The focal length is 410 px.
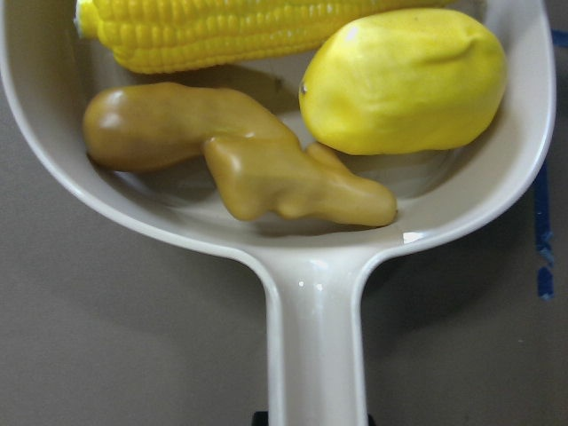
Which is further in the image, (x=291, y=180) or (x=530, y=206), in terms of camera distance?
(x=530, y=206)

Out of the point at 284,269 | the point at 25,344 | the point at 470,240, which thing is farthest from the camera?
the point at 470,240

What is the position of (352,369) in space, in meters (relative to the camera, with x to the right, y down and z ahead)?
(0.022, 0.050, 0.133)

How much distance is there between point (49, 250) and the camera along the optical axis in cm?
17.4

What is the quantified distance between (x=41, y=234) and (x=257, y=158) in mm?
97

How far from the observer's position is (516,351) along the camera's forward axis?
21.5cm

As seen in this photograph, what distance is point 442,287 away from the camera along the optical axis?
210mm

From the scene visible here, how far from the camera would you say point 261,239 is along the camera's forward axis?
0.172 m

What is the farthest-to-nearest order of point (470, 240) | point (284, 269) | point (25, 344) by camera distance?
point (470, 240), point (25, 344), point (284, 269)

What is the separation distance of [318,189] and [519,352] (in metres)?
0.142

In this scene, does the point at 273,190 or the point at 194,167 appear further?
the point at 194,167

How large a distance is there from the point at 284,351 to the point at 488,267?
13.6 cm

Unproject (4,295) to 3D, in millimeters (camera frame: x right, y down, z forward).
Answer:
(-114, 33, 168)

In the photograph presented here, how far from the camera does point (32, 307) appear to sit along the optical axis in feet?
0.557

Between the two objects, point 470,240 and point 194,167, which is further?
point 470,240

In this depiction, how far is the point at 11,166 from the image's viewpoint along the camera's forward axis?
0.175 meters

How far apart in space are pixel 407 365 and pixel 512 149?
4.42 inches

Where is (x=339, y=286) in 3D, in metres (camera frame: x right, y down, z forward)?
(0.019, 0.025, 0.144)

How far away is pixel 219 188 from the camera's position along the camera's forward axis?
0.171 meters

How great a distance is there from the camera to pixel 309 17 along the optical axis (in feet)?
0.558

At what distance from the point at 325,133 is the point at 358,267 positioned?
64 millimetres

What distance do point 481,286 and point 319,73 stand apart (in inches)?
5.40

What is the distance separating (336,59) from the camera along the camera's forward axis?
165 millimetres
